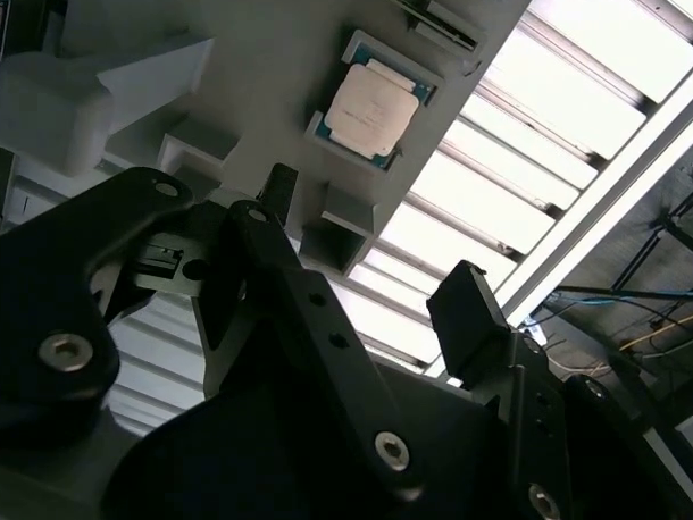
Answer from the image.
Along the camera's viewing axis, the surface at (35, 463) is 53 mm out.
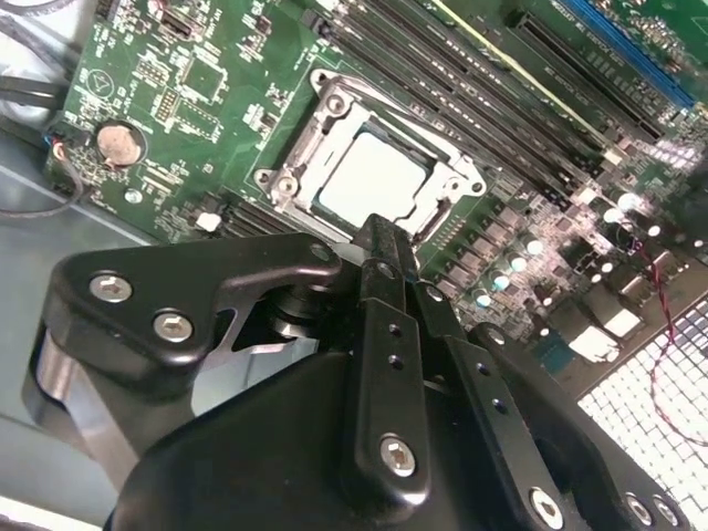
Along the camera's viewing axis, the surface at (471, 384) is 86 mm out.
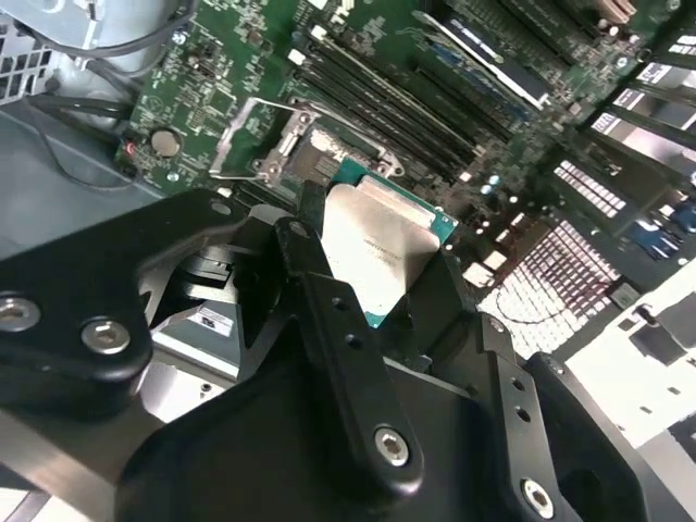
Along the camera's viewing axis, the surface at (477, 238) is 372 mm out.
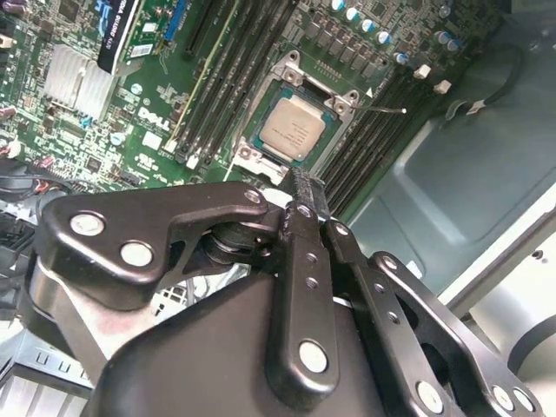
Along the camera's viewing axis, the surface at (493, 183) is 198 mm out.
